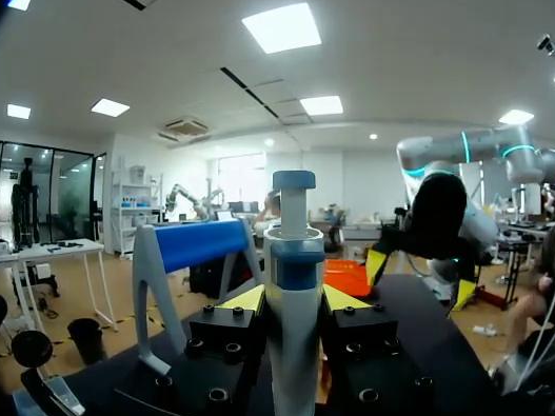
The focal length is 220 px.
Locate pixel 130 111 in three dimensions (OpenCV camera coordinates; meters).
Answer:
(-2.512, -1.597, 2.904)

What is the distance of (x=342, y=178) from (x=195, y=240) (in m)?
5.320

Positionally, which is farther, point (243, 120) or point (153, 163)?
point (153, 163)

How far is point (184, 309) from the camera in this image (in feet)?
6.568

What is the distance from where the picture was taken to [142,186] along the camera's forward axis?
4189 mm

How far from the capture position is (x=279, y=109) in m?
3.463

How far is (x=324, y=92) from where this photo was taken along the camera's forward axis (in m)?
2.809

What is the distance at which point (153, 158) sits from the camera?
4686 mm

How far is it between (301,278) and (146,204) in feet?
16.790

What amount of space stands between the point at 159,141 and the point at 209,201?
2708mm

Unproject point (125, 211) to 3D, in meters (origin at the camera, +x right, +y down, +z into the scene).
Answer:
(-3.106, 0.080, 3.815)

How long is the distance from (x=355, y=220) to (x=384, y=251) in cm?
526.4

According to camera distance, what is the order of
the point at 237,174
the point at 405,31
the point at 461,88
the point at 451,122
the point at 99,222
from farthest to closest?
the point at 237,174, the point at 99,222, the point at 451,122, the point at 461,88, the point at 405,31

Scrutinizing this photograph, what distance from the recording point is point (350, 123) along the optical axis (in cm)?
378.9

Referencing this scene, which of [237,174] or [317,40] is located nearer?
[317,40]

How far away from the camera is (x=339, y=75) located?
91.99 inches

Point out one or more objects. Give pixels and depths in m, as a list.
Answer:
- pipette (294, 288): 0.093 m

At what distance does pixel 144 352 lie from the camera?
29.8 centimetres
